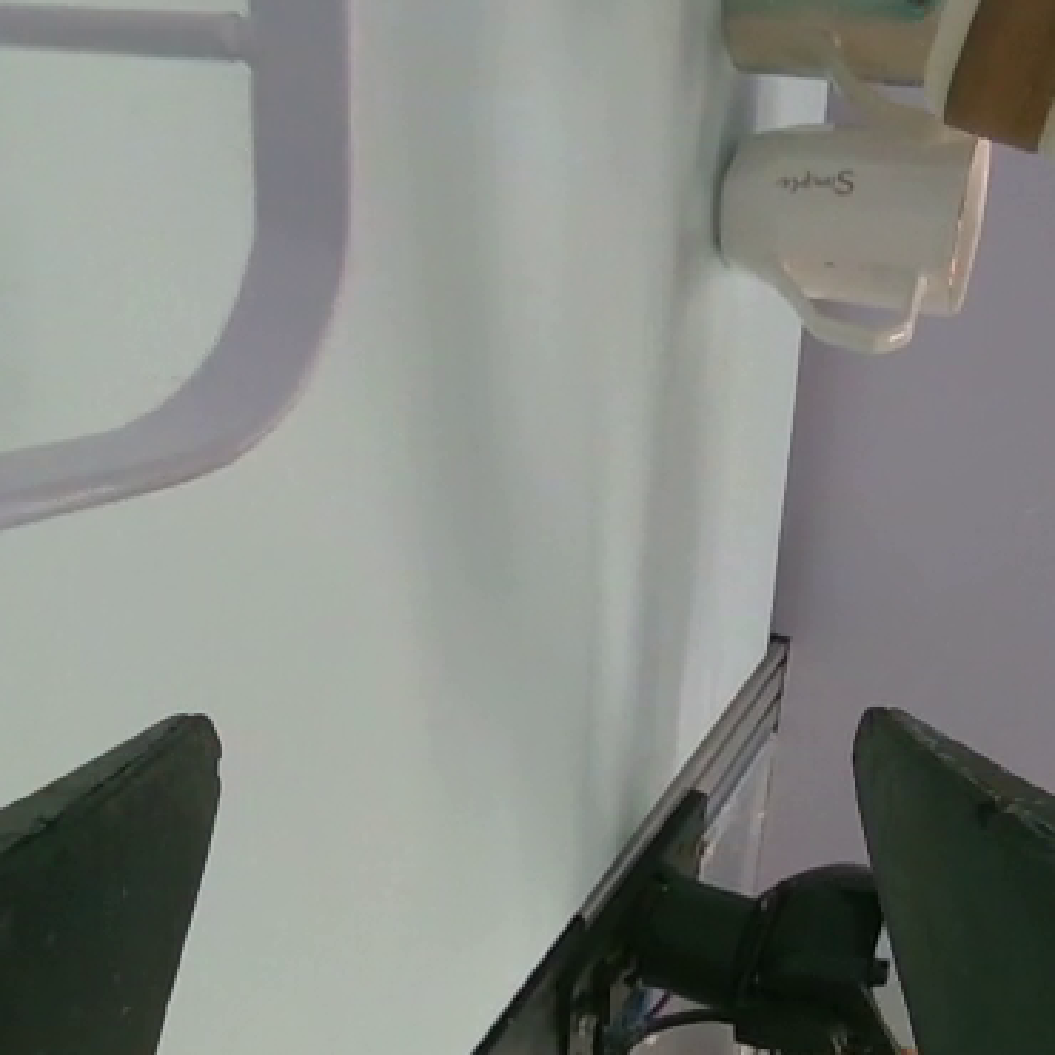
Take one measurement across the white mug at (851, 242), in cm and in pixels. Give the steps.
Physical span ≈ 9.6 cm
Opposite edges: (846, 345), (857, 126)
Span in the image = √((857 - 846)² + (345 - 126)²) = 219 px
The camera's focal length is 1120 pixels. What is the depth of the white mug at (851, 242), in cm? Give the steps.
Depth = focal length × physical span / span in the image = 1120 × 9.6 / 219 = 49.1 cm
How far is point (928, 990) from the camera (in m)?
0.121
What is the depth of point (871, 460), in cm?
79.1
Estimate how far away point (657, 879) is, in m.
0.612
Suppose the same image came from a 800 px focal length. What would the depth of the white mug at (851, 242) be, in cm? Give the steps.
Depth = focal length × physical span / span in the image = 800 × 9.6 / 219 = 35.1 cm
